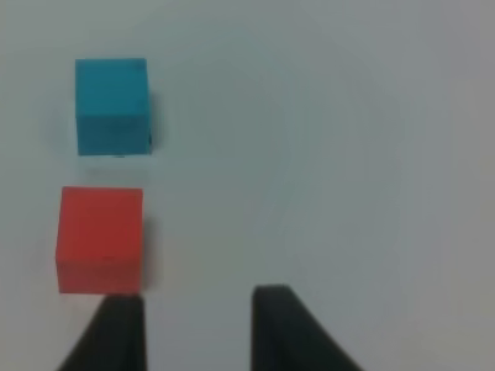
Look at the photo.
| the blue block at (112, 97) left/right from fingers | Left by 2.3 cm. |
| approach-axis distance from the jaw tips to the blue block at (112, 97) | 28.6 cm. |
